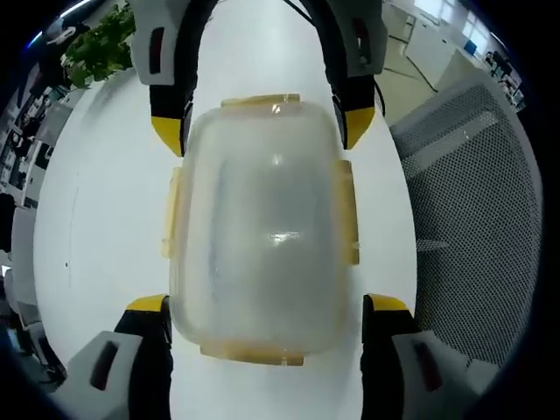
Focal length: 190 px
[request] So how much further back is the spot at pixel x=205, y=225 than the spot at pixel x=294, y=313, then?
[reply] 2.5 cm
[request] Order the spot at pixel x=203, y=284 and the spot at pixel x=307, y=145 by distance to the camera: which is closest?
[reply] The spot at pixel x=203, y=284
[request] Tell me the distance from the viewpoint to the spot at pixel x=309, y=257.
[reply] 15.4 cm
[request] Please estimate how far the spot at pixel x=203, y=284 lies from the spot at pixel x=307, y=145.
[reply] 17.1 cm
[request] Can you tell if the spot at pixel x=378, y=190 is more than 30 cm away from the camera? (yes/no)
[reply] No
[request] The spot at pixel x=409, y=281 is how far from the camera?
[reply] 14.7 cm
